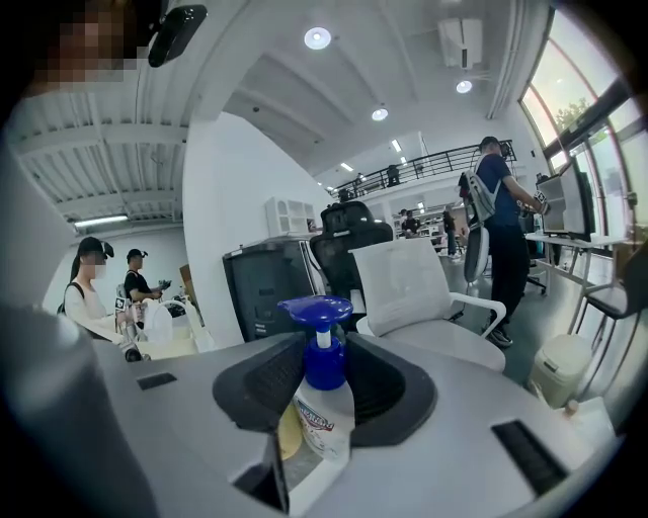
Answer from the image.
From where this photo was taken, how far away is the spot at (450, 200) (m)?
About 4.027 metres.
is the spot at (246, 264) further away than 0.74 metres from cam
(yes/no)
Yes.
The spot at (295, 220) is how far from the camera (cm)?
About 259.1 centimetres.
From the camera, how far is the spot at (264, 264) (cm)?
About 96.8 centimetres.
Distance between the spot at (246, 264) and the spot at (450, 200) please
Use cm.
About 587.6 centimetres.
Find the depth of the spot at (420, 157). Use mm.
About 4032 millimetres.
